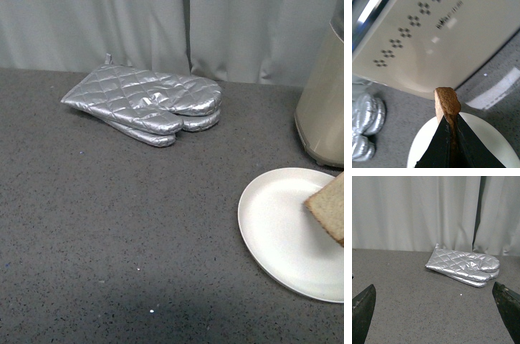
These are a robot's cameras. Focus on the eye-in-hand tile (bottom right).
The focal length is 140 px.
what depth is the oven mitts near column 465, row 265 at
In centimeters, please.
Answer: 50.9 centimeters
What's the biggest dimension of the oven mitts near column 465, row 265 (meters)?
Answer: 0.255 meters
